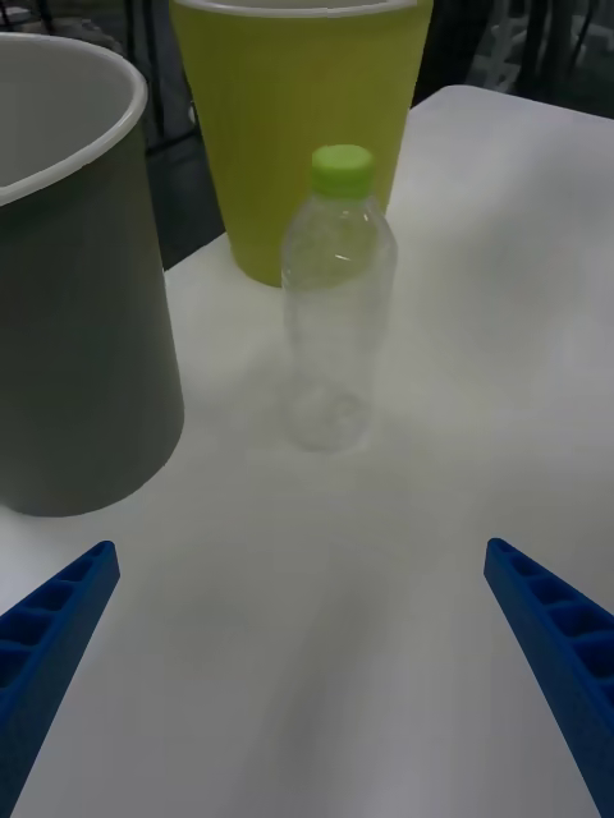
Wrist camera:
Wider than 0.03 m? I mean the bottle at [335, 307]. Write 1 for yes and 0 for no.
1

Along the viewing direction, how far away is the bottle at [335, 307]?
0.269 m.

